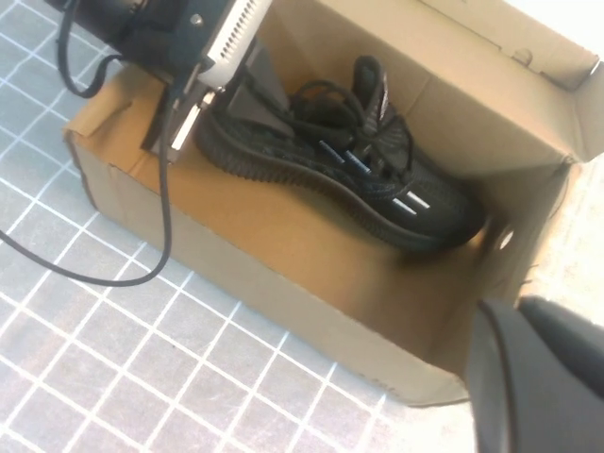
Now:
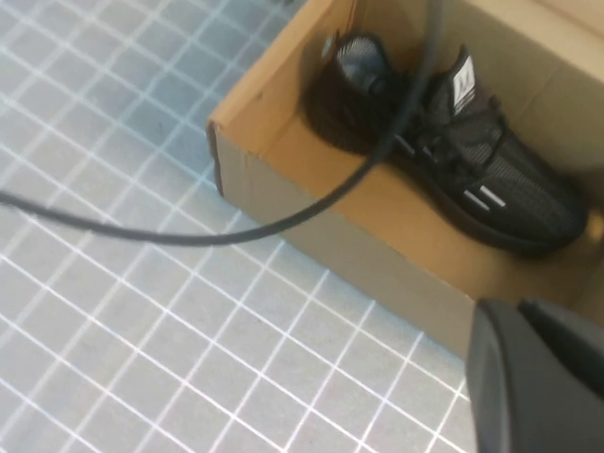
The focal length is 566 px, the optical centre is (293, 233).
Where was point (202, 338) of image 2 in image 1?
[110, 367]
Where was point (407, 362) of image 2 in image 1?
[326, 384]
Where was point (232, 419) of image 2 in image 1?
[142, 452]
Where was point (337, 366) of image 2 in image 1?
[255, 391]
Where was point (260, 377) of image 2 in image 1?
[172, 406]
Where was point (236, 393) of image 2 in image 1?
[147, 424]
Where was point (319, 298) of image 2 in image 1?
[236, 321]
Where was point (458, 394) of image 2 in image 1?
[377, 415]
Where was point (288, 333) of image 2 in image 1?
[204, 359]
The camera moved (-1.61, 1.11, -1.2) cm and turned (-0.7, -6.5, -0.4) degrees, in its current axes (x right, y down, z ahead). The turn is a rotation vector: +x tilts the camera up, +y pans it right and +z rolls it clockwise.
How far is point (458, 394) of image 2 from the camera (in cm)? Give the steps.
Same point in image 1: (377, 415)
Lens distortion: small
Without the rotation = (377, 415) rotated by (0.7, 6.5, 0.4) degrees = (442, 412)
Parallax in y = 412 - 394 = 18 px
Pixels from centre = 412 - 233 = 179 px
Depth = (focal length * move down - pixels from centre * move ahead) / parallax = (566 * 1.11 - 179 * (-1.2)) / 18 = (628.26 - (-214.8)) / 18 = 843.06 / 18 = 46.8 cm
